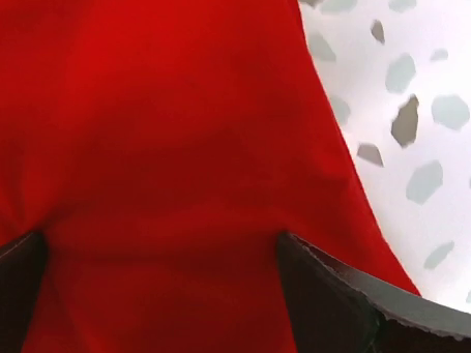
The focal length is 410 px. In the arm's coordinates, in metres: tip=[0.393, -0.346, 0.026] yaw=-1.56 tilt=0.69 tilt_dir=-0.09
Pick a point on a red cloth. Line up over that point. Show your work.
Red cloth: at (101, 86)
Where the gripper would land: (158, 241)
Offset right in the image ≈ -0.019 m
Offset up in the image ≈ 0.055 m
Image right, in the arm's axes = (cos(yaw), sin(yaw)) = (cos(-1.56), sin(-1.56)) = (0.011, -1.000)
Image up, in the arm's axes = (-sin(yaw), cos(yaw)) = (1.000, 0.011)
Move = offset right · image right + offset up · image up = -0.019 · (0.011, -1.000) + 0.055 · (1.000, 0.011) = (0.055, 0.020) m
Goal = tip + move = (0.393, -0.346) + (0.055, 0.020) = (0.448, -0.326) m
Distance to move = √(0.055² + 0.020²) = 0.059 m
Lined up before the move (within 0.02 m)? 0.059 ≥ 0.02, so no
